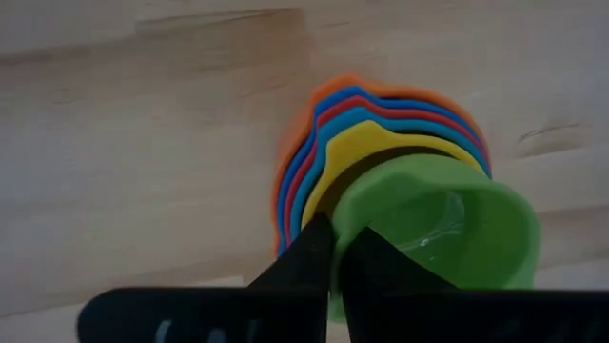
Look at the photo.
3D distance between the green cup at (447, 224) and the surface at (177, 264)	0.149 m
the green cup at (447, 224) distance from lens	0.124 m
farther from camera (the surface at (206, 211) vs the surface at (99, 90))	The surface at (206, 211)
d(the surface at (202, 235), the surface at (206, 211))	0.016 m
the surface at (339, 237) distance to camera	0.088 m
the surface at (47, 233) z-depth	0.164 m
